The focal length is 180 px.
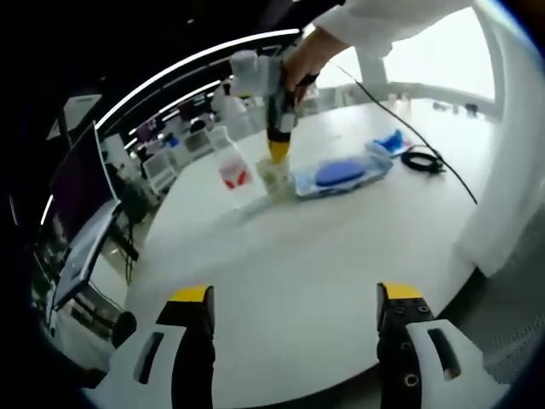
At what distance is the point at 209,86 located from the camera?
387.0 cm

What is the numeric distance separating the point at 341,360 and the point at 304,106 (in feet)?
11.898

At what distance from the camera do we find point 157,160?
7.081ft

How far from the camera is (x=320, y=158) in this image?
486mm

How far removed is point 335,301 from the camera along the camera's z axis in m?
0.181

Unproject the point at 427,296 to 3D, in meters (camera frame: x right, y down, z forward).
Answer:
(0.153, 0.097, 0.142)

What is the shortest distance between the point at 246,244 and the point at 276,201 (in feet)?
0.382

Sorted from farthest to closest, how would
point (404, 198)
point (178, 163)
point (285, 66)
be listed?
1. point (178, 163)
2. point (404, 198)
3. point (285, 66)

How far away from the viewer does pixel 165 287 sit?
254mm

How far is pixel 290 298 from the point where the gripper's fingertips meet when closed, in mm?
93

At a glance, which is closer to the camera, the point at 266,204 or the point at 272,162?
the point at 272,162

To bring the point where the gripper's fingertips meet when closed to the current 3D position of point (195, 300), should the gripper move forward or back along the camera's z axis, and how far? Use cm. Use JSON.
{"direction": "back", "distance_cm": 3.9}

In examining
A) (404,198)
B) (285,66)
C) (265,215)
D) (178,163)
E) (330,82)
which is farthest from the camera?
(178,163)

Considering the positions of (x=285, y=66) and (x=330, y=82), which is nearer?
(x=285, y=66)

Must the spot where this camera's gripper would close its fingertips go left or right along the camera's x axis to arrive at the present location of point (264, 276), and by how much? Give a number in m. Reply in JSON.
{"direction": "left", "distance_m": 0.033}

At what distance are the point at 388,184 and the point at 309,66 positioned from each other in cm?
25.8

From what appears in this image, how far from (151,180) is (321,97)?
3.164 m

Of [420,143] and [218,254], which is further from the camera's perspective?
[420,143]

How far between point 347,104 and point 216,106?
2181 mm

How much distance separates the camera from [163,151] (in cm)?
230.3

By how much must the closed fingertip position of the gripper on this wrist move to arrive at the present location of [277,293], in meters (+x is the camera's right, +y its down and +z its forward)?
(-0.014, 0.054, 0.084)

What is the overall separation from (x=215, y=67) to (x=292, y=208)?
18.252ft

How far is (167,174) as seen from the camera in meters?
2.369

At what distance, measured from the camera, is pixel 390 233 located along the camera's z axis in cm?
22.9

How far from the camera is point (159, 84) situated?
303.8cm

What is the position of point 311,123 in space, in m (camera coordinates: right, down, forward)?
(0.113, -0.473, 0.906)

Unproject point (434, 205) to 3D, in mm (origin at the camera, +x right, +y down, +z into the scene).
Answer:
(245, -7, 236)
